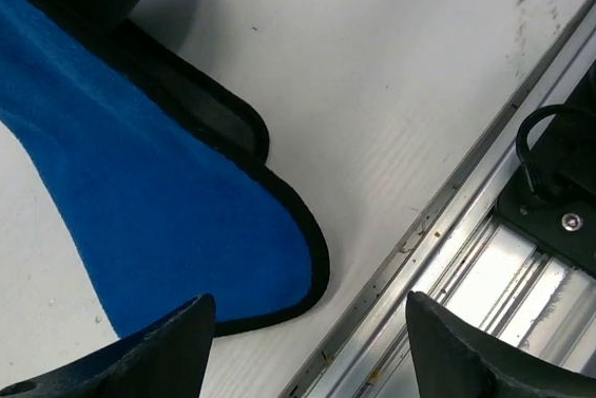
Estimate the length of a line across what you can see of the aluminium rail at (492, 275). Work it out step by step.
Real size ≈ 10.5 cm
Opposite edges: (419, 219), (591, 352)
Size in the image = √((591 − 419)² + (352 − 219)²) = 217 px
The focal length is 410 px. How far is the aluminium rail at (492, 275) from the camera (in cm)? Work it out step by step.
Distance from the camera = focal length × real size / size in the image = 410 × 10.5 / 217 = 19.8 cm
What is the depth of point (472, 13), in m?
0.247
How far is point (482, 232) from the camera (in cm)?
21.7
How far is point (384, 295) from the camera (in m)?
0.220
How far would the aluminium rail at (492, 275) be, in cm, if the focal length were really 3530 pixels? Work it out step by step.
Distance from the camera = focal length × real size / size in the image = 3530 × 10.5 / 217 = 170.8 cm
